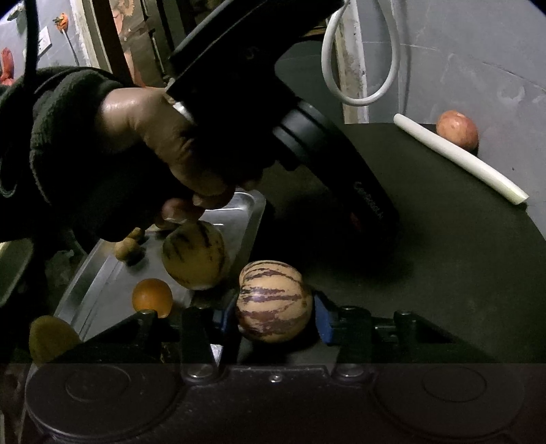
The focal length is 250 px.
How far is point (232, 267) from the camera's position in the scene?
0.20 meters

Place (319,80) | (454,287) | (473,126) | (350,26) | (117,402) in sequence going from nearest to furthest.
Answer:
(117,402) → (454,287) → (473,126) → (350,26) → (319,80)

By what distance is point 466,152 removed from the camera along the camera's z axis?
244 millimetres

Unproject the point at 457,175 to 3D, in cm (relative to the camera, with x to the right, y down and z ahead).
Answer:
(22.2, -7.3, 25.2)

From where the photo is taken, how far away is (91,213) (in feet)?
0.39

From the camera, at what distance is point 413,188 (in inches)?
9.79

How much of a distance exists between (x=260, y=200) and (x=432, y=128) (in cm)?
34.0

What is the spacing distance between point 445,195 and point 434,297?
13.4 cm

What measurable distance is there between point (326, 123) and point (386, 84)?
0.53m

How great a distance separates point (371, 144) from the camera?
1.083 feet

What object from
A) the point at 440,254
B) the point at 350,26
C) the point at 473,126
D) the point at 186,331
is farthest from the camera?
the point at 350,26

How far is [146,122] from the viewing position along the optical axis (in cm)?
9.9

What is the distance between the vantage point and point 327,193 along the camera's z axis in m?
0.27

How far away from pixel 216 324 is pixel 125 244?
18.8 centimetres

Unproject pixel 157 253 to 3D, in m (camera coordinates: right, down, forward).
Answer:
(-0.125, 0.019, 0.247)

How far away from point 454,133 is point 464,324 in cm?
26.7

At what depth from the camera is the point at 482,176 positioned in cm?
22.6

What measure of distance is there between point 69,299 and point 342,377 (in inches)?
11.16

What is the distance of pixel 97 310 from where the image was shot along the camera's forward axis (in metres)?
0.20

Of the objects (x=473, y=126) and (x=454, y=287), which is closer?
(x=454, y=287)

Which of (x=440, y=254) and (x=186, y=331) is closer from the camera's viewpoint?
(x=186, y=331)

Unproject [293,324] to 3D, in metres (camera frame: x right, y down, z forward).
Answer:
(0.008, 0.044, 0.120)

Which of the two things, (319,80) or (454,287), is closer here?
(454,287)
